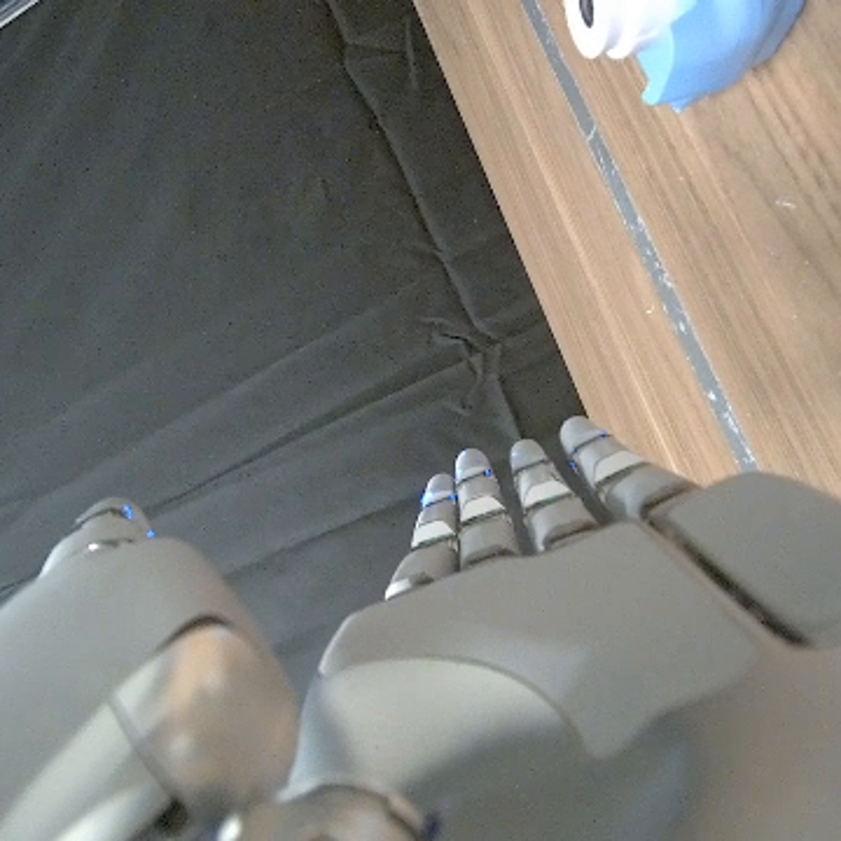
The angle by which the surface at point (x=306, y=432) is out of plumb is 2°.
